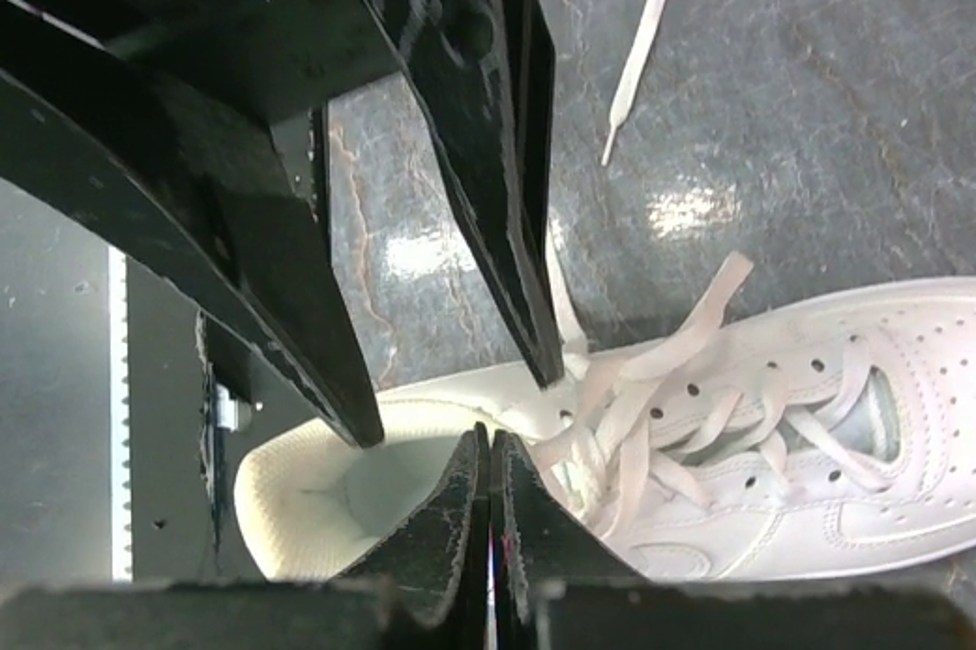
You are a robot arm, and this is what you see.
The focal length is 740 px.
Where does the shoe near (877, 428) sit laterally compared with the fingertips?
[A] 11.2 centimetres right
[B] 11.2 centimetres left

[A]

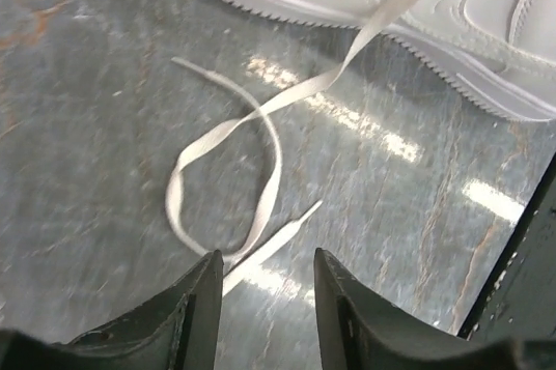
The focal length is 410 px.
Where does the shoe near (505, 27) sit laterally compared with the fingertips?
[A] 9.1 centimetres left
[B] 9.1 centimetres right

[B]

